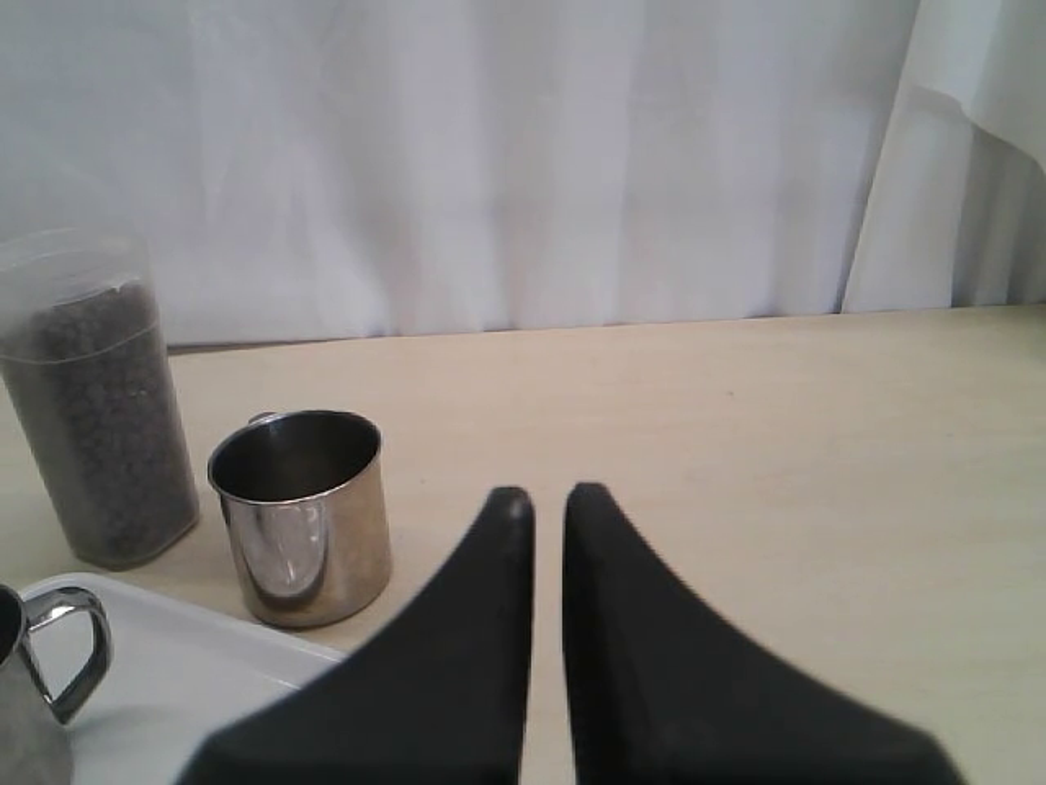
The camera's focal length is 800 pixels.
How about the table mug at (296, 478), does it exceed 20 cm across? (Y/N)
N

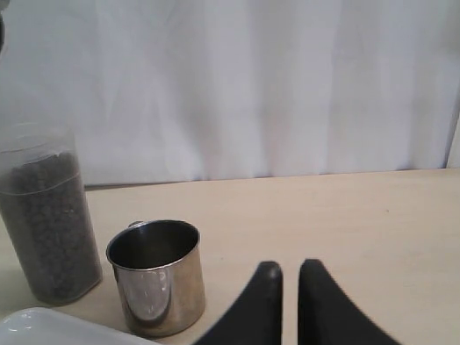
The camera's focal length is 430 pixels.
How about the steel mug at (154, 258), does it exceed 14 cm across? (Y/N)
N

